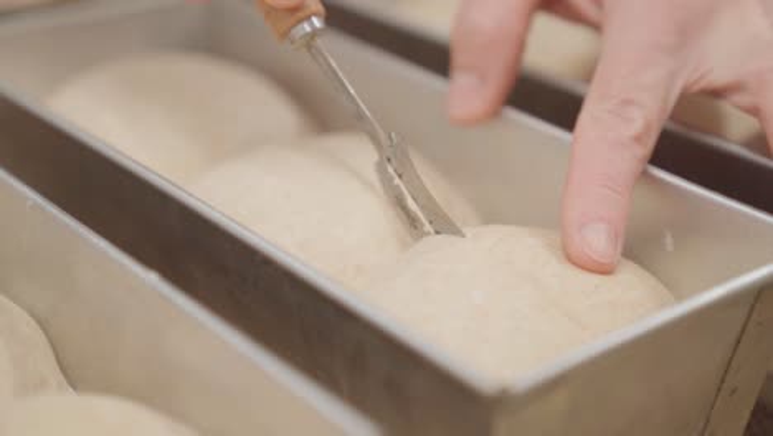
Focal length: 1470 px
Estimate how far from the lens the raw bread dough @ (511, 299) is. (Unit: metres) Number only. 0.448
